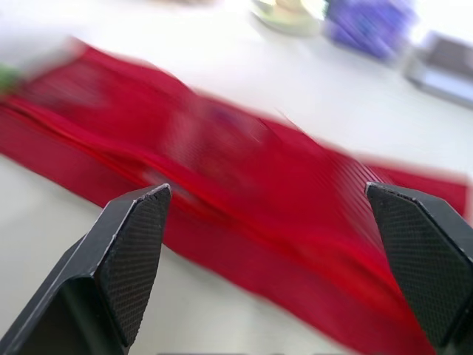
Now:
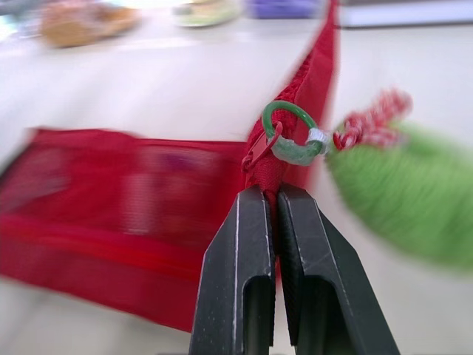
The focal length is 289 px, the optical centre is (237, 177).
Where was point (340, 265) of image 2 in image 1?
on the gripper
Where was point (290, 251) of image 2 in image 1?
on the gripper
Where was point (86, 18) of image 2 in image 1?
out of view
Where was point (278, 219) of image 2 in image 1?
on the gripper
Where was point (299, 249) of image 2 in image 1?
on the gripper
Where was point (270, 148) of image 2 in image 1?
moved
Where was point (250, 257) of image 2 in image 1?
on the gripper
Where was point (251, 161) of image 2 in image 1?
on the gripper
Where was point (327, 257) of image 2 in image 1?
on the gripper
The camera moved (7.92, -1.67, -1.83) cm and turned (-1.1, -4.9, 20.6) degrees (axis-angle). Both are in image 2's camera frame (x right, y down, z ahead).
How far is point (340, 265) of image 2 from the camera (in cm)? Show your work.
Same point in image 1: it moves with the camera, so can't triangulate
Estimated depth ≈ 6.0 cm
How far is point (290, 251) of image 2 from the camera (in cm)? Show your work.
Same point in image 1: it moves with the camera, so can't triangulate
Estimated depth ≈ 6.6 cm
